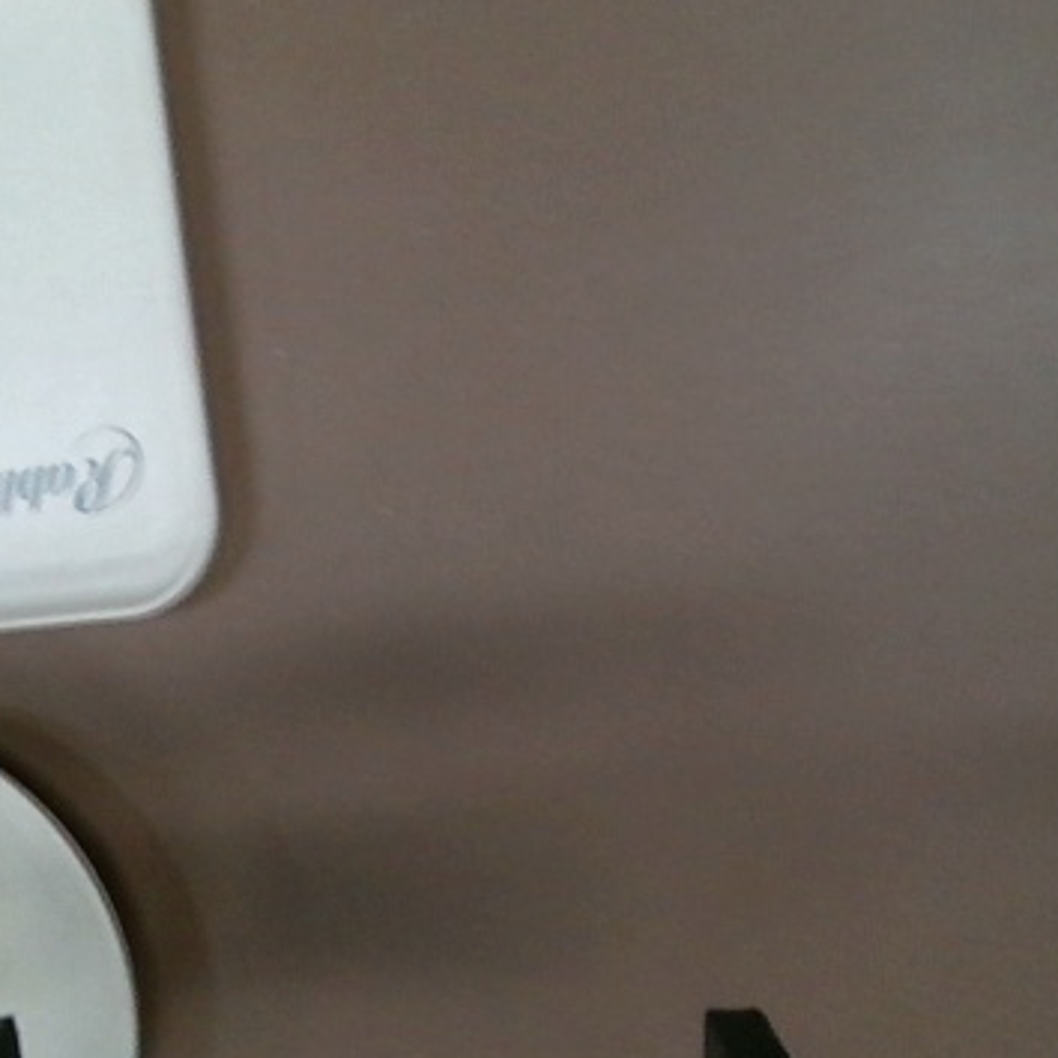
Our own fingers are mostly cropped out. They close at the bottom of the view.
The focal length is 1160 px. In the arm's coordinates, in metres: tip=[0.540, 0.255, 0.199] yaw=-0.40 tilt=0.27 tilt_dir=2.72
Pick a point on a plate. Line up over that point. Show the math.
Plate: at (43, 1014)
Spot straight below the gripper: (569, 739)
Offset right in the image ≈ -0.178 m
Offset up in the image ≈ -0.101 m
Image right, in the arm's axes = (cos(yaw), sin(yaw)) = (cos(-0.40), sin(-0.40)) = (0.921, -0.389)
Image up, in the arm's axes = (-sin(yaw), cos(yaw)) = (0.389, 0.921)
Move = offset right × image right + offset up × image up = -0.178 × (0.921, -0.389) + (-0.101) × (0.389, 0.921) = (-0.203, -0.024) m
Goal = tip + move = (0.540, 0.255) + (-0.203, -0.024) = (0.337, 0.231) m
Length of the move = √((-0.203)² + (-0.024)²) = 0.204 m
Already lined up (within 0.02 m)? 0.204 ≥ 0.02, so no
